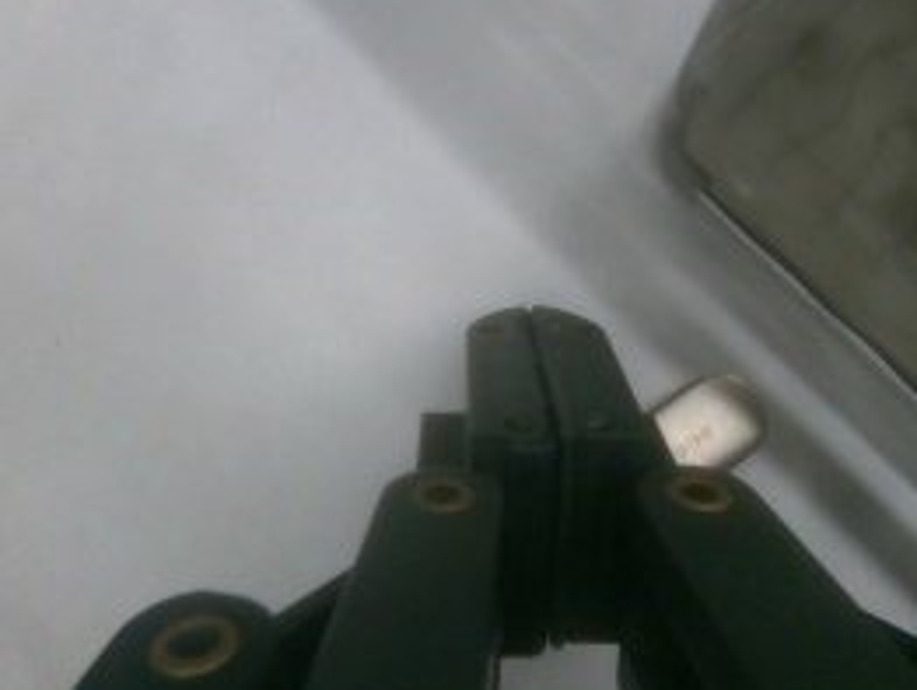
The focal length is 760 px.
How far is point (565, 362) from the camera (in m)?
0.084
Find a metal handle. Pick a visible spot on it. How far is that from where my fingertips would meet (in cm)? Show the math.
Where the fingertips would meet: at (521, 363), depth ≈ 11.2 cm
Metal handle: at (712, 418), depth ≈ 11.0 cm
Ahead = object depth - fingertip depth = 11.0 - 11.2 = -0.2 cm
Right of the fingertips ≈ 2.7 cm
Down from the fingertips ≈ 0.8 cm
Total distance = sqrt(ahead^2 + right^2 + down^2) = sqrt((-0.2)^2 + 2.7^2 + 0.8^2) = 2.8 cm
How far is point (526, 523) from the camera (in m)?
0.072
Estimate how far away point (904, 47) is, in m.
0.067
